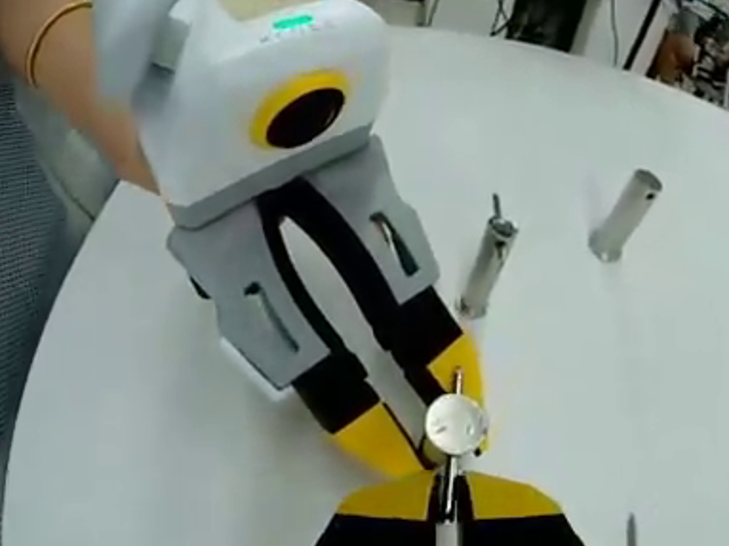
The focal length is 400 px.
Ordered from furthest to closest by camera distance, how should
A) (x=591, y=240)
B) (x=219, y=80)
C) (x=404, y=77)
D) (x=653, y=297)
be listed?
(x=404, y=77)
(x=591, y=240)
(x=653, y=297)
(x=219, y=80)

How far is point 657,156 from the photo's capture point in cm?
30.5

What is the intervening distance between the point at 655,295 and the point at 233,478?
0.872 ft

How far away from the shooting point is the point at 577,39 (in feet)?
4.88

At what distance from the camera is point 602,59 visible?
148.3 centimetres

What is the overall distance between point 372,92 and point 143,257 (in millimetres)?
197

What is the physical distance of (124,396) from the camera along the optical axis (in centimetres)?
17.9

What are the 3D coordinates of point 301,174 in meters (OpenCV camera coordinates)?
(-0.022, -0.033, 0.133)

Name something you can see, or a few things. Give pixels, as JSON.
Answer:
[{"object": "thin cotter pin", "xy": [446, 512]}]

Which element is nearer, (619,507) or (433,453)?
(433,453)

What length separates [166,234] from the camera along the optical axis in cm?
24.3

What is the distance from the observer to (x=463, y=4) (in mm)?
1514

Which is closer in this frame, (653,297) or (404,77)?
(653,297)

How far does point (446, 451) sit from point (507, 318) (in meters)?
0.11

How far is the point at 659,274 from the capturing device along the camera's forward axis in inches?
8.66

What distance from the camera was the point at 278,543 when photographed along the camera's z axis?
0.14 m

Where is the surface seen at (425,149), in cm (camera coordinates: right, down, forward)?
(4.3, -9.3, 28.8)

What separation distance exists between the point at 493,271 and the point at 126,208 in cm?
25.6
